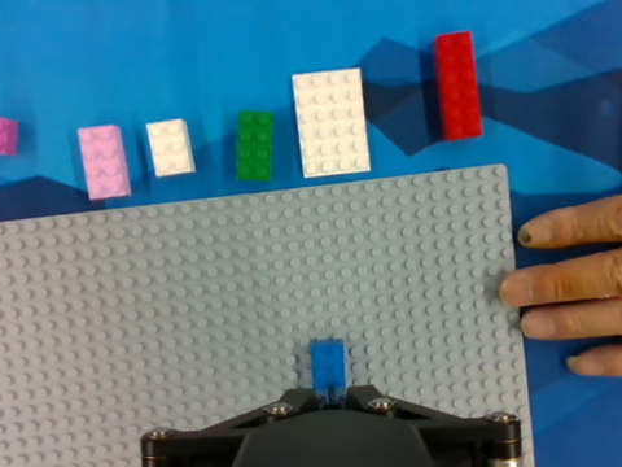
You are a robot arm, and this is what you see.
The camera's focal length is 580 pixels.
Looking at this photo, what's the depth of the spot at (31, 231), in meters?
Looks like 0.287 meters.

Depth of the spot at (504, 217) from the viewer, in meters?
The camera is 0.282 meters from the spot at (504, 217).

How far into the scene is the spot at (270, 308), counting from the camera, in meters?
Approximately 0.288 meters.

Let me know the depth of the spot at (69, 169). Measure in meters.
It's 0.284 meters away.

